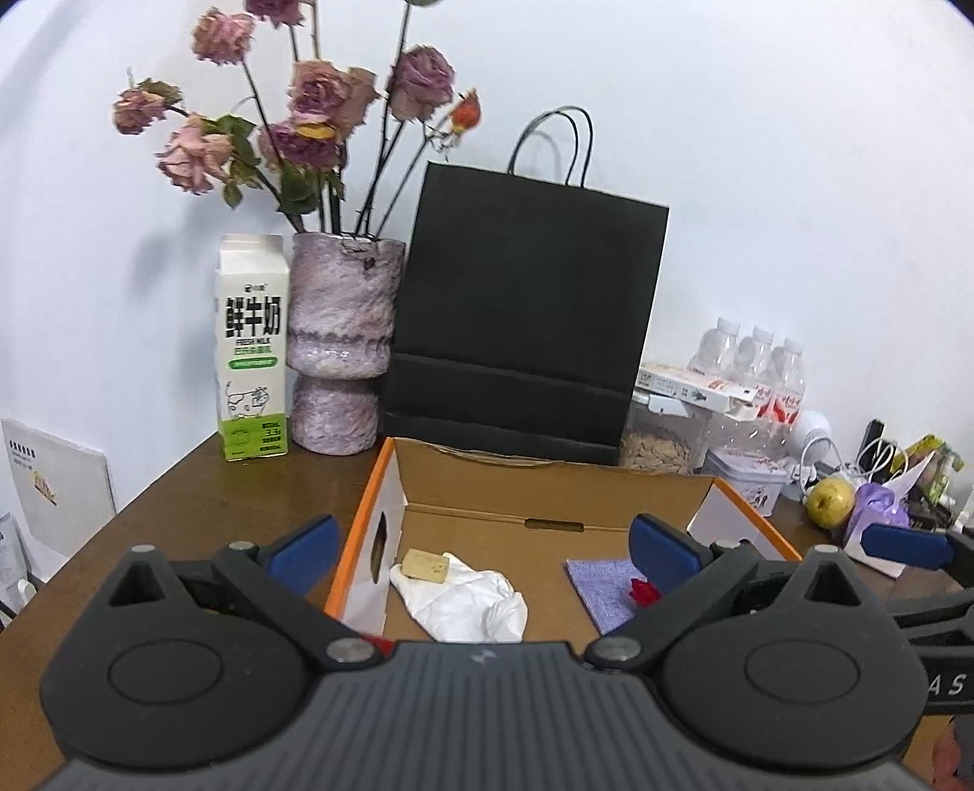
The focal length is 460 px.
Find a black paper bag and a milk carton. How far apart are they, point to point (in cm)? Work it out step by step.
Black paper bag: at (525, 300), depth: about 44.3 cm
Milk carton: at (251, 275), depth: about 38.5 cm
Difference in the image plane: about 26.6 cm
Depth difference = 44.3 - 38.5 = 5.8 cm
Distance = sqrt(difference in the image plane^2 + depth difference^2) = sqrt(26.6^2 + 5.8^2) = 27.2 cm
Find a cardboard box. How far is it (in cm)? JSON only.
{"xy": [515, 517], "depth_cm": 42.0}
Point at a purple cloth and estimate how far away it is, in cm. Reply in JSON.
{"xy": [603, 583], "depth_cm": 33.8}
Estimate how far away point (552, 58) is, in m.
0.450
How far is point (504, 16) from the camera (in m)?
0.428
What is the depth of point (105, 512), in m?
0.643
